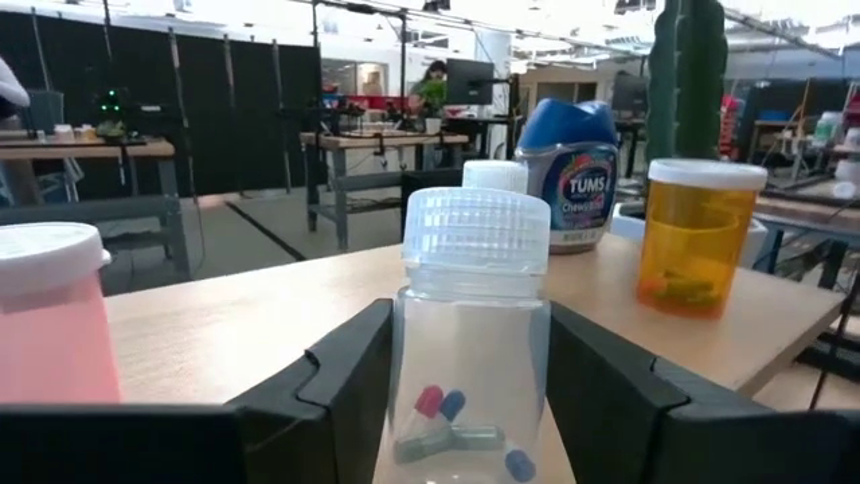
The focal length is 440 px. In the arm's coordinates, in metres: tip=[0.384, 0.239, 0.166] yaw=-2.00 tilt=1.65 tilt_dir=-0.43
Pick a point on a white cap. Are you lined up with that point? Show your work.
White cap: at (476, 227)
Spot straight below the gripper: (465, 440)
Gap right in the picture ≈ -0.002 m
Gap up in the picture ≈ -0.011 m (as if seen from straight overhead; perspective puts the point's pixel above the landing spot)
Picture right, in the arm's axes = (cos(yaw), sin(yaw)) = (cos(-2.00), sin(-2.00)) = (-0.416, -0.909)
Picture up, in the arm's axes = (-sin(yaw), cos(yaw)) = (0.909, -0.416)
Move = gap right × picture right + gap up × picture up = -0.002 × (-0.416, -0.909) + (-0.011) × (0.909, -0.416) = (-0.009, 0.006) m
New position = tip + move = (0.384, 0.239) + (-0.009, 0.006) = (0.375, 0.245) m
Distance to move = √((-0.009)² + 0.006²) = 0.011 m
Lined up (within 0.02 m)? 0.011 < 0.02, so yes
